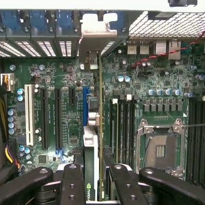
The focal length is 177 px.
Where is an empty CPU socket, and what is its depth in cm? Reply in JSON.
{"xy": [160, 147], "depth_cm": 27.2}
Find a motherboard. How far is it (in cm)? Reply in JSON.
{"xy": [64, 80], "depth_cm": 25.7}
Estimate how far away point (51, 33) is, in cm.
14.7
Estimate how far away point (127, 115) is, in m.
0.261
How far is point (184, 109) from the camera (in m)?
0.271
